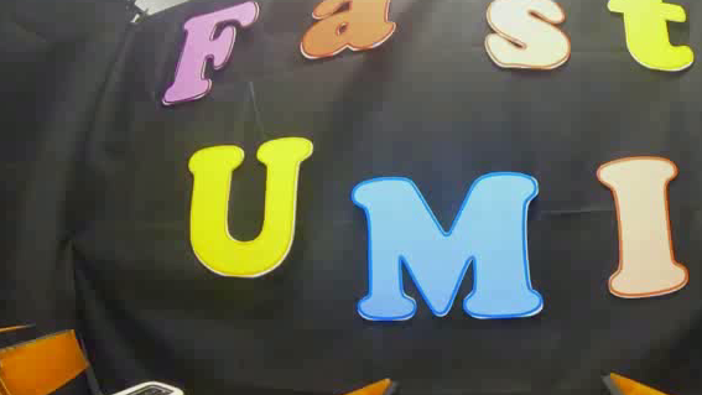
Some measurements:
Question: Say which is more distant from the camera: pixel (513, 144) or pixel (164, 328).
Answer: pixel (164, 328)

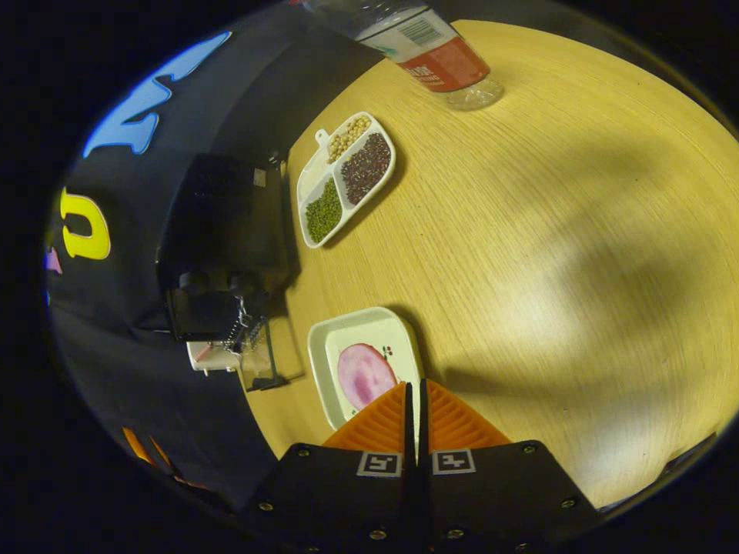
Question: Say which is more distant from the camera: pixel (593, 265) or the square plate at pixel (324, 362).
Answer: the square plate at pixel (324, 362)

